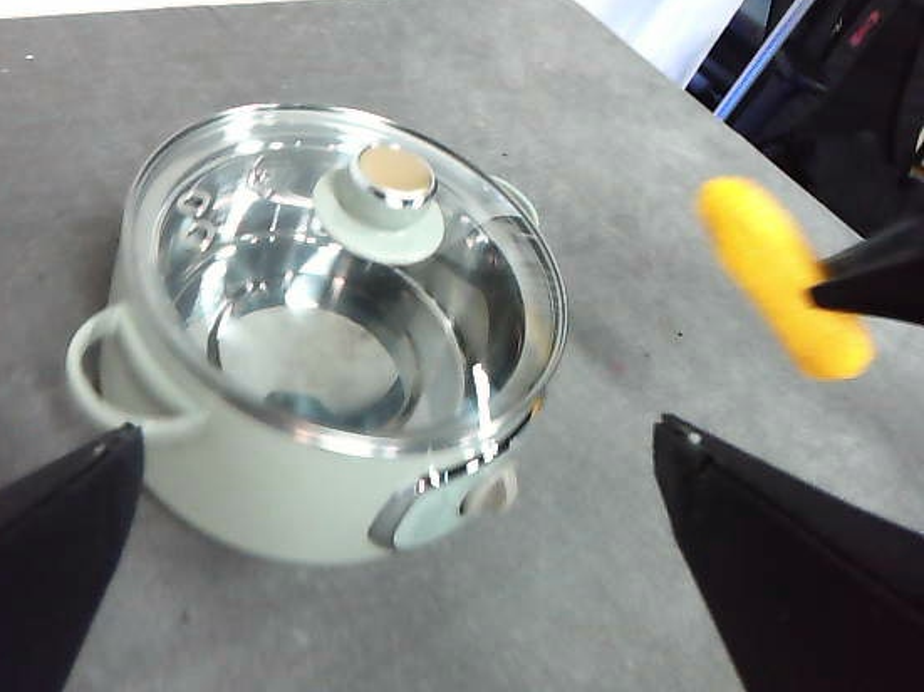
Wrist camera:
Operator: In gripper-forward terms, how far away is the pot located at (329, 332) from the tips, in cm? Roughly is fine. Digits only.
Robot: 37
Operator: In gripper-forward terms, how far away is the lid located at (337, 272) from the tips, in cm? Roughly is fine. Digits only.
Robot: 38
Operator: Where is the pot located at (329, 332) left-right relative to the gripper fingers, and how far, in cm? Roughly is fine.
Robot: 5 left
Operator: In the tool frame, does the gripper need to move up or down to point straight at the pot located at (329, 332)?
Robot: down
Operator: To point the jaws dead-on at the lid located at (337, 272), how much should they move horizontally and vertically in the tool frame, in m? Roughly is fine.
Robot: 0.04 left, then 0.10 down
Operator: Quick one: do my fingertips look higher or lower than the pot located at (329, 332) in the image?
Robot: lower
